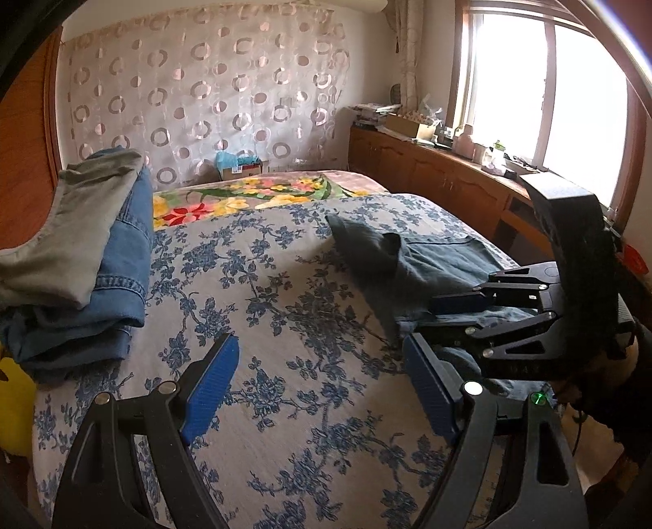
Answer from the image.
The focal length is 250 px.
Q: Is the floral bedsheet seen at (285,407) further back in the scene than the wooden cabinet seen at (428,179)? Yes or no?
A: No.
